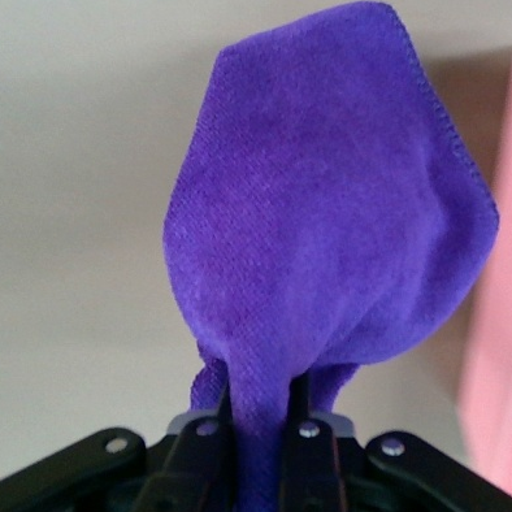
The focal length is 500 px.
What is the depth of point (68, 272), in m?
0.359
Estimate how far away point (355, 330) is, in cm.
15.9
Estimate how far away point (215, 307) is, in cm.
13.4
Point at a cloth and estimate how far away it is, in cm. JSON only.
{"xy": [333, 220], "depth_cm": 14.9}
